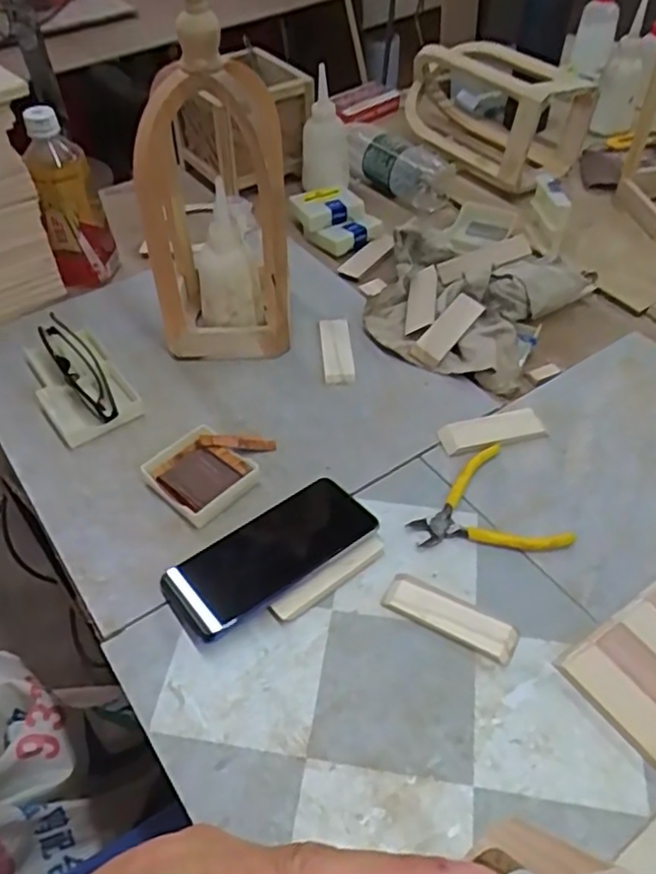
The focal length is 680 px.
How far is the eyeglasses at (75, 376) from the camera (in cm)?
64.5
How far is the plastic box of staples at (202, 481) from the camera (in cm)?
57.0
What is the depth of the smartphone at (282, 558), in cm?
52.6
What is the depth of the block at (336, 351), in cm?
68.9
